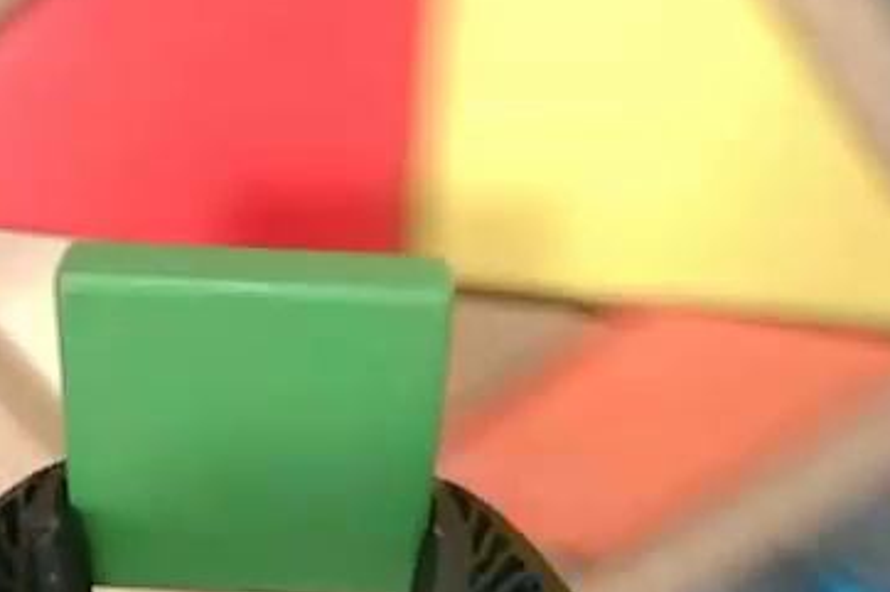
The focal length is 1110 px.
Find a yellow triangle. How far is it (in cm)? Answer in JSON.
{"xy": [637, 141], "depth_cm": 13.8}
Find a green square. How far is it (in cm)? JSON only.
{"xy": [254, 391], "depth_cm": 11.0}
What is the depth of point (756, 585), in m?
0.17
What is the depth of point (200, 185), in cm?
14.0
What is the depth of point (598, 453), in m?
0.15
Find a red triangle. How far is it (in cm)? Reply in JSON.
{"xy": [200, 84], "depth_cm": 13.5}
